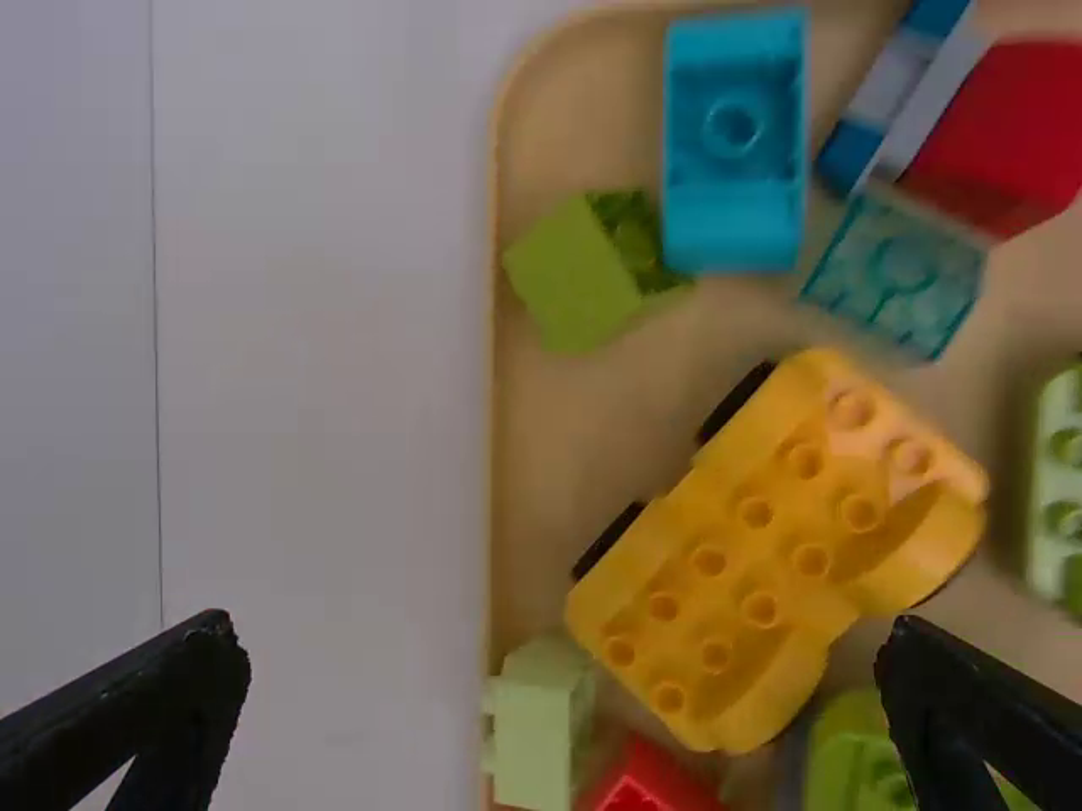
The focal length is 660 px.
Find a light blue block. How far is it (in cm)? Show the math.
Location: (734, 144)
Edges: (663, 141), (805, 141)
Span in the image = 805 - 663 = 142 px
Actual span ≈ 3.4 cm
Depth = focal length · actual span / span in the image = 660 · 3.4 / 142 = 15.8 cm
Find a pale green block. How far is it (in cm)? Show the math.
Location: (536, 727)
Edges: (491, 713), (578, 731)
Span in the image = √((578 - 491)² + (731 - 713)²) = 89 px
Actual span ≈ 2.3 cm
Depth = focal length · actual span / span in the image = 660 · 2.3 / 89 = 17.1 cm
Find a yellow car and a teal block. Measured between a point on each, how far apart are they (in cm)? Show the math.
Yellow car: pixel (761, 541), depth ≈ 16.0 cm
Teal block: pixel (896, 269), depth ≈ 15.3 cm
Offset across the image ≈ 7.1 cm
Depth offset = 16.0 - 15.3 = 0.7 cm
Total distance = √(offset across the image² + depth offset²) = √(7.1² + 0.7²) = 7.1 cm
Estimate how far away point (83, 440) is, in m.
0.247
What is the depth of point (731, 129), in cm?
16.2
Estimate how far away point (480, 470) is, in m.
0.203
